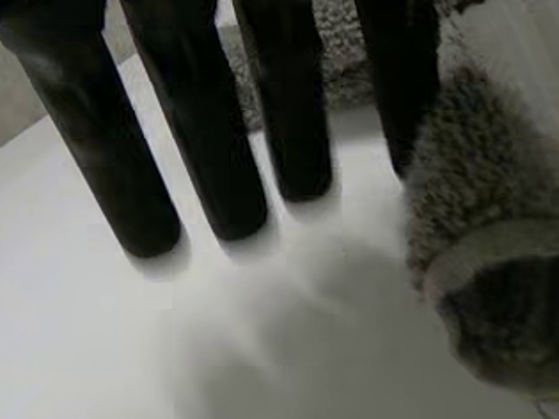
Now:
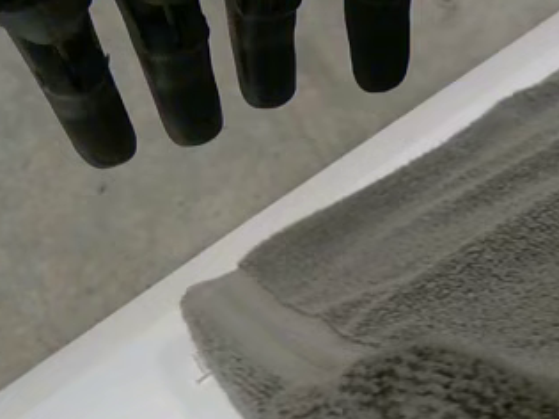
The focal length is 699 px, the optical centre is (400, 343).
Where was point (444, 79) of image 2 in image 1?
out of view
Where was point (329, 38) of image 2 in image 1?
out of view
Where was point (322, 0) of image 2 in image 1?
out of view
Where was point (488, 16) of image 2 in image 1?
out of view
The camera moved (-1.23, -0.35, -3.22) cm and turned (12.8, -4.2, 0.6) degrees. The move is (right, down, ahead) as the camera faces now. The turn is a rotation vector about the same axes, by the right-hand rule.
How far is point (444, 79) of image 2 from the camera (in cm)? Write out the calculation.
In image 1: out of view, so can't triangulate
Depth by eye ≈ 78.1 cm
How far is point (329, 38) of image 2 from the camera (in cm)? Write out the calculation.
In image 1: out of view, so can't triangulate
Depth by eye ≈ 71.4 cm
